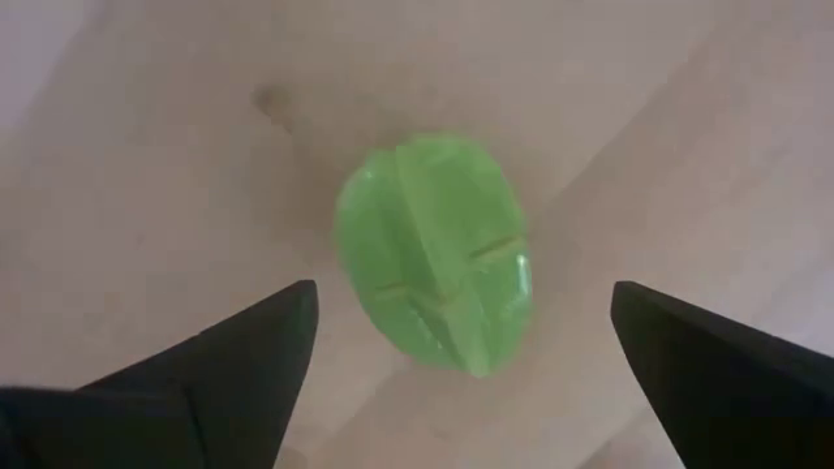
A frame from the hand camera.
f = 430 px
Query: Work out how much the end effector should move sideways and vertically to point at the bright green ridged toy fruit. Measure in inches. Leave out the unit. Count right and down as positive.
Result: (-0.3, -0.9)
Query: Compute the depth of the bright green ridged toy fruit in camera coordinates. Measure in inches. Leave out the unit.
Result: 4.1
